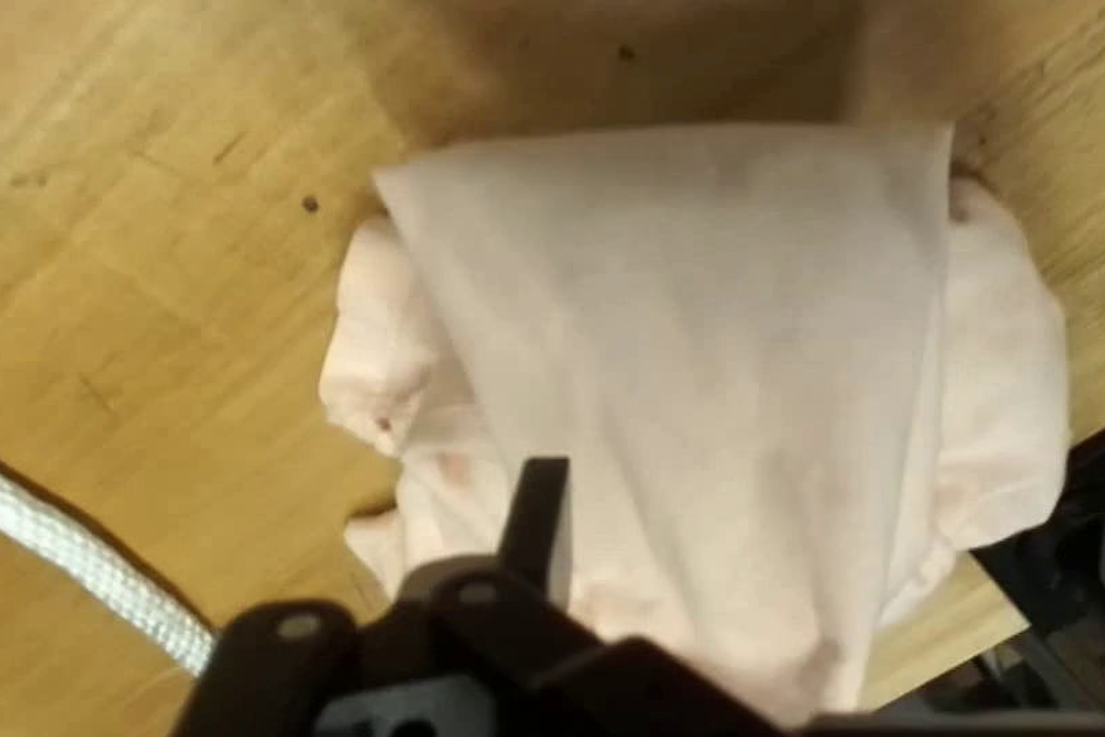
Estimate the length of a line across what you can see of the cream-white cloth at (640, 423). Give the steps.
True size ≈ 21.4 cm
Opposite edges: (339, 423), (1066, 423)
Size in pixels = 1066 − 339 = 727 px
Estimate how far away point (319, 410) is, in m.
0.31
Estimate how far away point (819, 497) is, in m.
0.22
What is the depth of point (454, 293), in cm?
20.8
